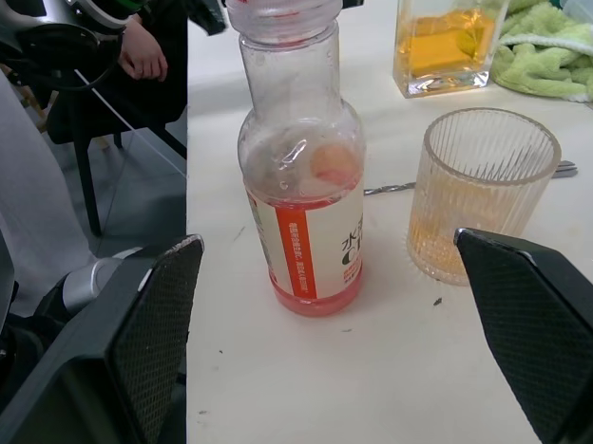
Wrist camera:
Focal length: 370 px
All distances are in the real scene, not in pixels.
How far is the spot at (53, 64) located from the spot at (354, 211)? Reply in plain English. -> Best guess: 33.2 cm.
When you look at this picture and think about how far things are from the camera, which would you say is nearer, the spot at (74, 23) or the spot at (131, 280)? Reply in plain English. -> The spot at (131, 280) is closer.
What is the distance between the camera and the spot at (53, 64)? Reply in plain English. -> Approximately 34.2 cm.
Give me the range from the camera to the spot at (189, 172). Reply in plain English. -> 34.6 cm from the camera.
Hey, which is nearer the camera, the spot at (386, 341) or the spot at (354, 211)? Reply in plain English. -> Pretty sure it's the spot at (354, 211).
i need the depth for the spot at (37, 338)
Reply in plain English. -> 33.1 cm or so.
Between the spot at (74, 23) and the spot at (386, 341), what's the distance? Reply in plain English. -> Best guess: 36.5 cm.
